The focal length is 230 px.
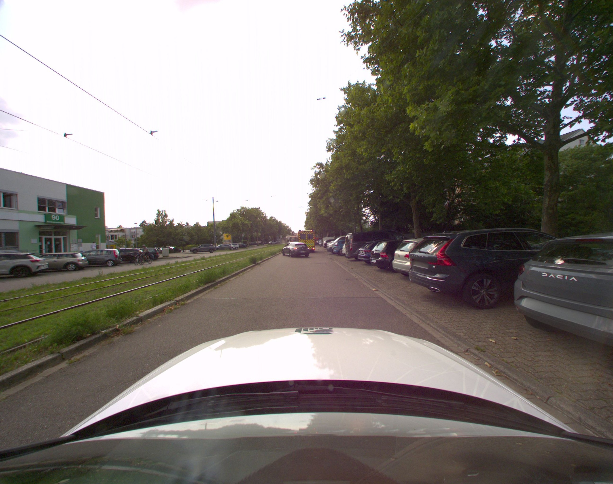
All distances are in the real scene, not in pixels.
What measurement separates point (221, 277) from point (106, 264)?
18.2 meters

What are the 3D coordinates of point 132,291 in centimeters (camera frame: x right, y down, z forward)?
(-574, 162, 740)

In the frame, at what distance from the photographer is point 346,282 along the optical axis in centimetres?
849

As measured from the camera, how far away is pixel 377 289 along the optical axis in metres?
7.28

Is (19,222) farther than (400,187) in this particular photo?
Yes

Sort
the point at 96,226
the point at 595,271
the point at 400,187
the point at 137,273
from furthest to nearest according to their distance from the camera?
the point at 96,226 → the point at 400,187 → the point at 137,273 → the point at 595,271

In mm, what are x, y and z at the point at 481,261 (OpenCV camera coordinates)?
(3539, 422, 4761)

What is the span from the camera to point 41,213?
25.3m

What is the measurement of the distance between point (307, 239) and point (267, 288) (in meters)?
22.6

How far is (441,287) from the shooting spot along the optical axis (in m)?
4.93

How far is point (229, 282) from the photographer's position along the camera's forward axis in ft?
28.5

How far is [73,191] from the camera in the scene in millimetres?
28964

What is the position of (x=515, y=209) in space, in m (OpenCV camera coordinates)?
(23.24, -3.45, 26.02)

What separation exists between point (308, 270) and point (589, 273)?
10.1 meters

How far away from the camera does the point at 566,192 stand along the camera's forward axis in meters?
24.1

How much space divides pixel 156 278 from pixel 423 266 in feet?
35.6

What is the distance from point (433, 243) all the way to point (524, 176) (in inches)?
534

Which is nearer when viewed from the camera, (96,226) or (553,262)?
(553,262)

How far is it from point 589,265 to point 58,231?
135ft

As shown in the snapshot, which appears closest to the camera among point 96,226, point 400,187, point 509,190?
point 400,187

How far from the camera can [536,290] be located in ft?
10.4

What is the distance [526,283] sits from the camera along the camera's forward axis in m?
3.39

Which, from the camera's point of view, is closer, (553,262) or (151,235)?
(553,262)
